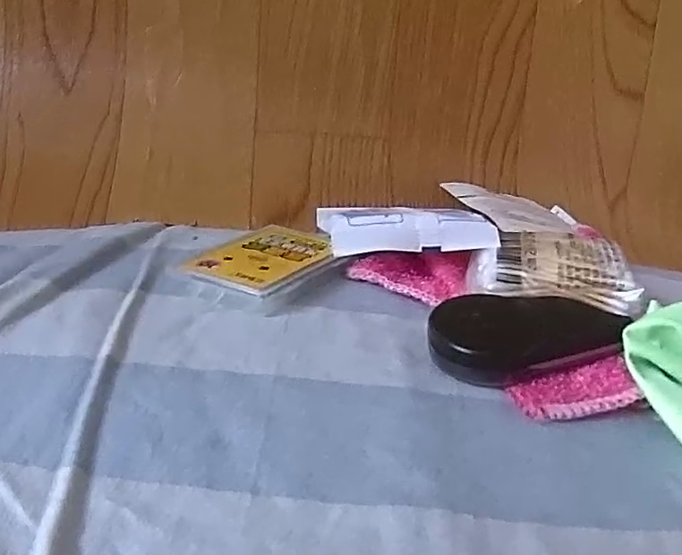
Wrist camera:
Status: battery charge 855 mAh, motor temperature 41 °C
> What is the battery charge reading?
855 mAh
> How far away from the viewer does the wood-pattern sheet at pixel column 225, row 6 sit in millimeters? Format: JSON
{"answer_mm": 410}
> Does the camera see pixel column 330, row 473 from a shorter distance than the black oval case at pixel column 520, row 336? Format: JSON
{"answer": true}
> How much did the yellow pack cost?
I can't tell its price from the photo.
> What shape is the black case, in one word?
Oval
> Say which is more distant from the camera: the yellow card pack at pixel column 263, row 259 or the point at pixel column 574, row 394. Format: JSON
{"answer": "yellow card pack"}
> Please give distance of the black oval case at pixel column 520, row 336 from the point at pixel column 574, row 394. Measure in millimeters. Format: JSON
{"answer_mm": 32}
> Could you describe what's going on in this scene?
A few small items are gathered on a striped blue-grey fabric, next to a surface with a wood-grain pattern. Among them are a yellow pack, a black case, some pink fuzzy cloth, a clear plastic package and a folded white paper. Something light green pokes in at the right edge.
